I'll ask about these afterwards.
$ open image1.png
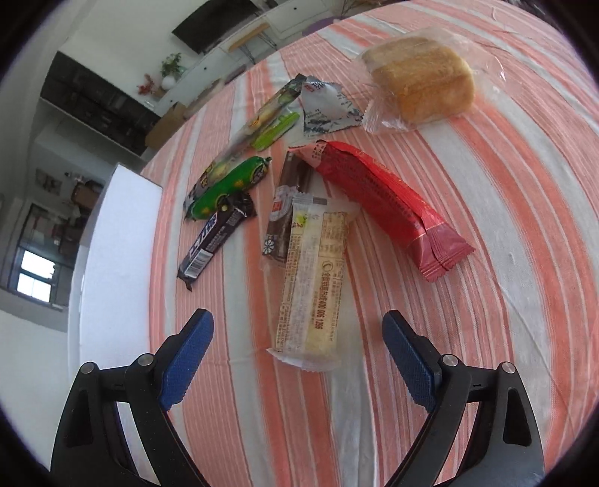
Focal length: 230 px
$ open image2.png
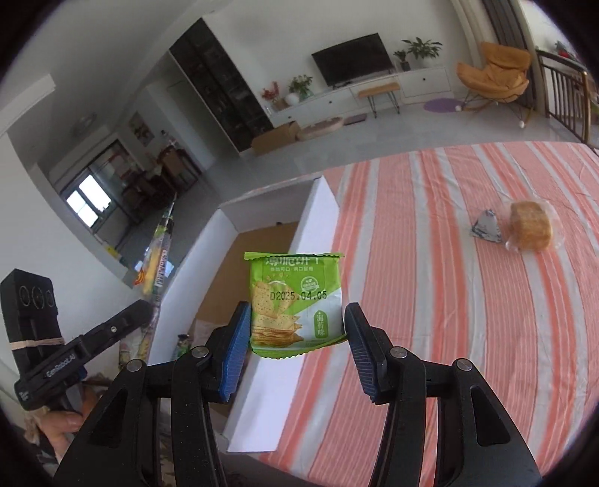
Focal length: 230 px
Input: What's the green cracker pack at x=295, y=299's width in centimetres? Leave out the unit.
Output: 4.7
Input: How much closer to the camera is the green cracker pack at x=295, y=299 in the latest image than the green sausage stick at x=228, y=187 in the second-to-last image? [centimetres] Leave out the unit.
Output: 7.9
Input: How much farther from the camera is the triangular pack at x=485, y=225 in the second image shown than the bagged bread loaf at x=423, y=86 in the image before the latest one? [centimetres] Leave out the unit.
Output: 18.8
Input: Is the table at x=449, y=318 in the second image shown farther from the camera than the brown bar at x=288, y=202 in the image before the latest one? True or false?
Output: true
